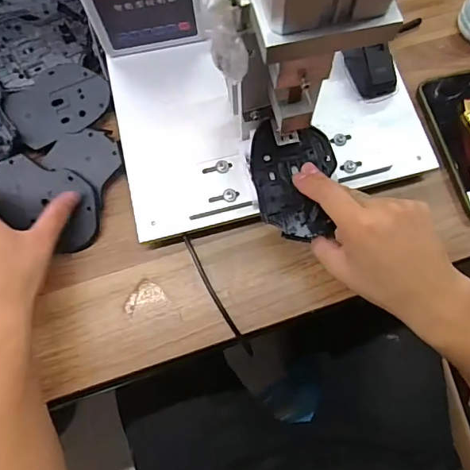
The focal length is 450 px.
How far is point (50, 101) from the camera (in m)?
0.457
